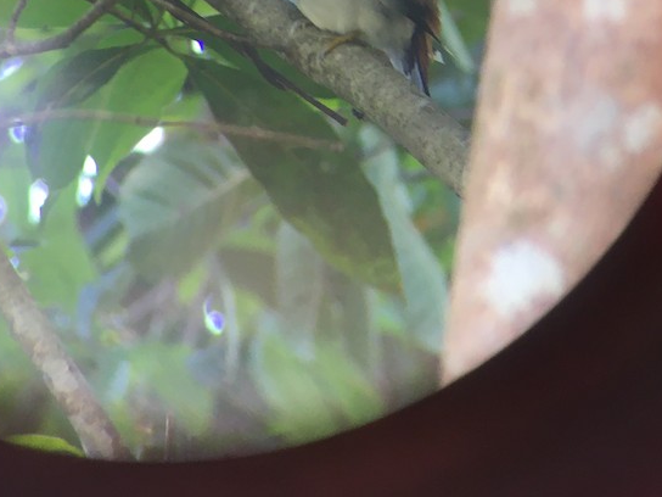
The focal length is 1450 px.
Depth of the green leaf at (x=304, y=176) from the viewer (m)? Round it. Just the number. 0.73
